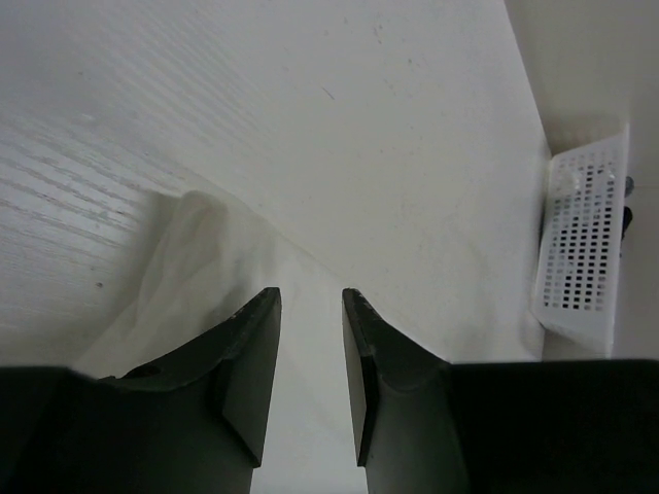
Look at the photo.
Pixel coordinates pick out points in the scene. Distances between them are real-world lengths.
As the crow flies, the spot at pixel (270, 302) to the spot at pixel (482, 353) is 37 centimeters.
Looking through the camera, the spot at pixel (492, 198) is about 43 centimeters away.
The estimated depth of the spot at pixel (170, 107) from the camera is 14 centimeters.
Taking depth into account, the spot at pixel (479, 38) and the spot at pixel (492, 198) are 16 centimeters apart.
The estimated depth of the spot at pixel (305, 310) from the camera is 20 centimeters.
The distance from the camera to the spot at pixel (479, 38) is 37 centimeters.
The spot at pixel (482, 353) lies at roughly 44 centimeters from the camera.
